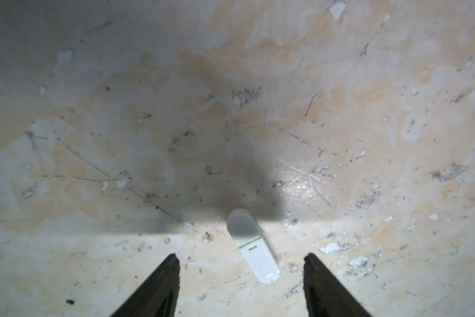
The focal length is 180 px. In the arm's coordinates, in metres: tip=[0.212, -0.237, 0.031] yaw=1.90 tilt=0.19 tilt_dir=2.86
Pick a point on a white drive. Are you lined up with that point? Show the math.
White drive: pixel (253, 247)
Spot straight below the gripper: (245, 242)
Offset right in the image ≈ 0.005 m
Offset up in the image ≈ -0.004 m
Image right, in the arm's axes = (cos(yaw), sin(yaw)) = (cos(1.90), sin(1.90)) = (-0.323, 0.946)
Image up, in the arm's axes = (-sin(yaw), cos(yaw)) = (-0.946, -0.323)
Move = offset right · image right + offset up · image up = 0.005 · (-0.323, 0.946) + (-0.004) · (-0.946, -0.323) = (0.002, 0.006) m
New position = tip + move = (0.212, -0.237) + (0.002, 0.006) = (0.214, -0.231) m
Distance to move = √(0.002² + 0.006²) = 0.006 m
Lined up (within 0.02 m)? 0.006 < 0.02, so yes
